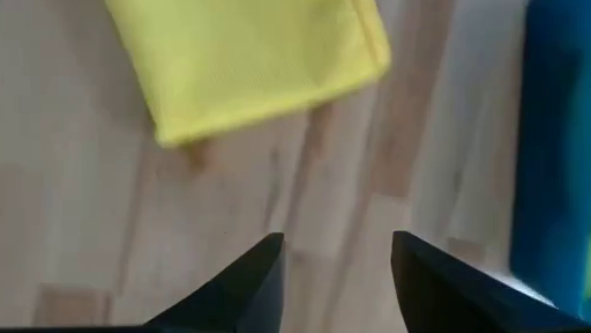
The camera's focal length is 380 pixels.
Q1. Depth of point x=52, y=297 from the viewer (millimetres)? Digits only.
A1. 212

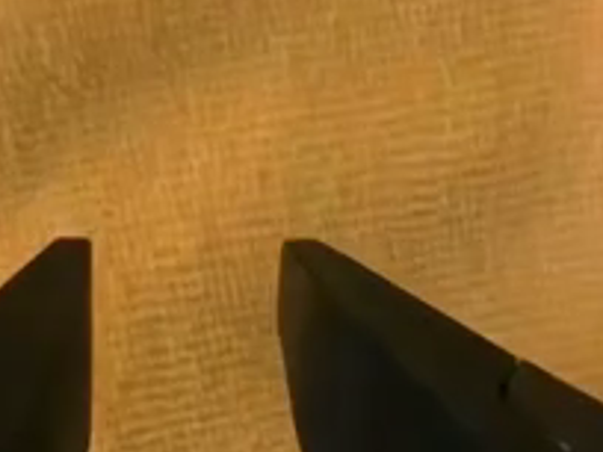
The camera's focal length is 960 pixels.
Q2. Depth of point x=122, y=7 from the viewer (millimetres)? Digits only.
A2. 129

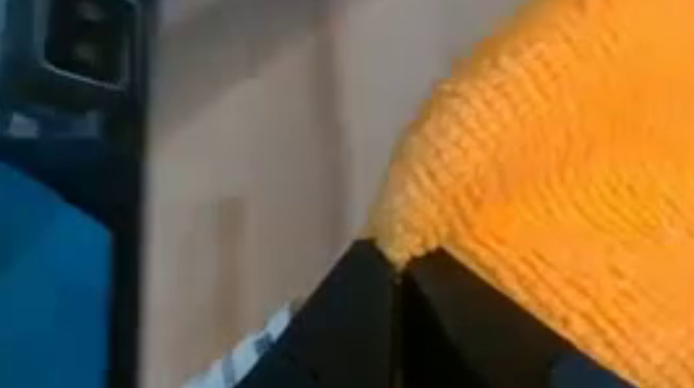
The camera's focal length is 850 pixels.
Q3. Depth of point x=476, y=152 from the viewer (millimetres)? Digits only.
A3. 112

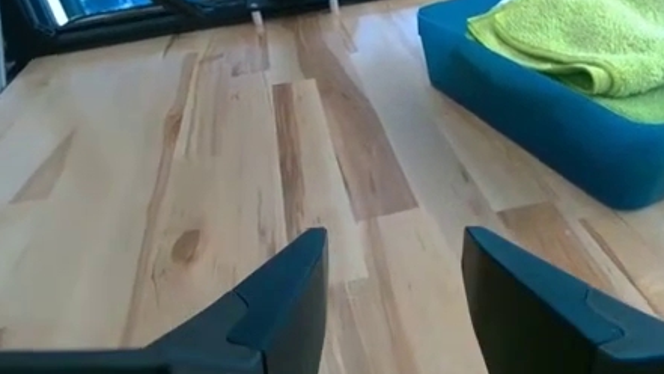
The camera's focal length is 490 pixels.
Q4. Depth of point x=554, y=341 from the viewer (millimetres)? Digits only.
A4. 67

